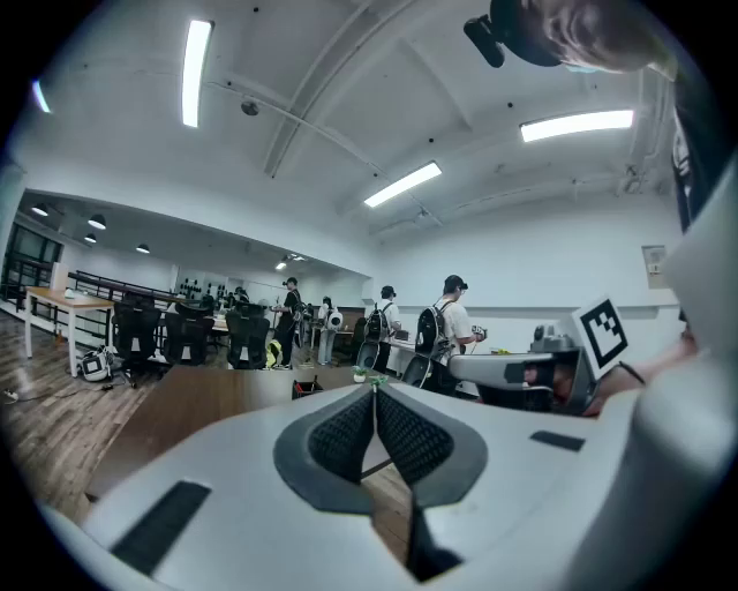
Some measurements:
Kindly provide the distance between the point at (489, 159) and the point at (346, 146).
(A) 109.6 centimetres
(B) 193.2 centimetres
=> (B)
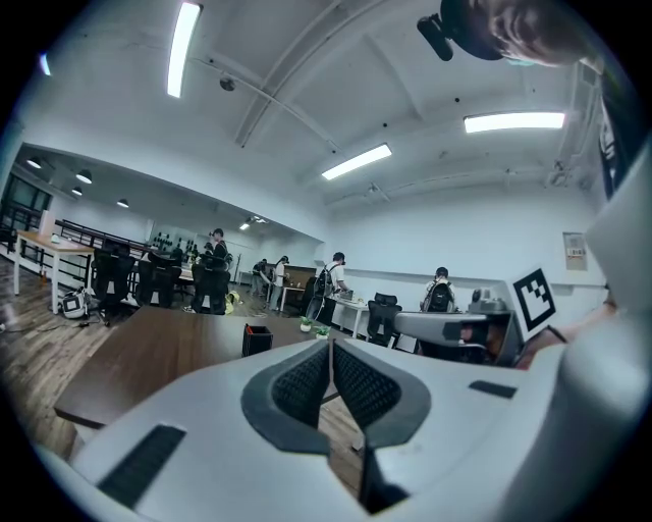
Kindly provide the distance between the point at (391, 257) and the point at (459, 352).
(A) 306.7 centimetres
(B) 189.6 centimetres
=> (A)
